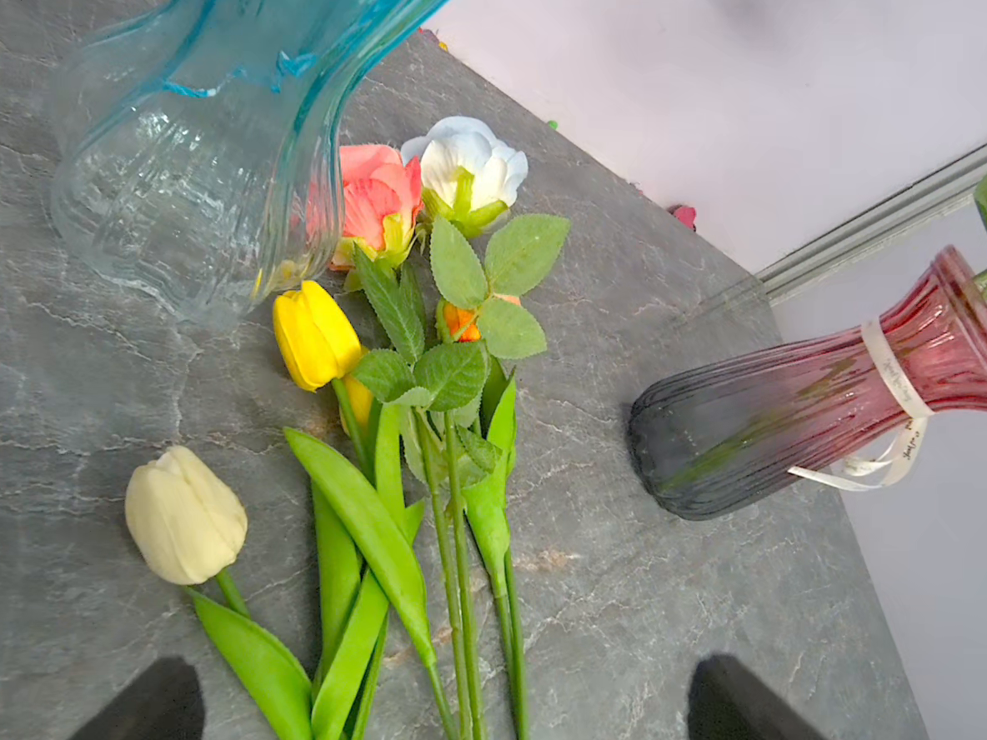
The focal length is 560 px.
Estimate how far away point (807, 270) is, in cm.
78.2
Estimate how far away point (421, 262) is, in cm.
35.3
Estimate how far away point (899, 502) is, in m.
0.639
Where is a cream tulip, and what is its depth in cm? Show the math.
Pixel: (186, 515)
Edge pixels: (148, 462), (220, 572)
Span in the image = √((220 − 148)² + (572 − 462)²) = 131 px
True span ≈ 4.4 cm
Depth = focal length × true span ÷ span in the image = 560 × 4.4 ÷ 131 = 18.8 cm
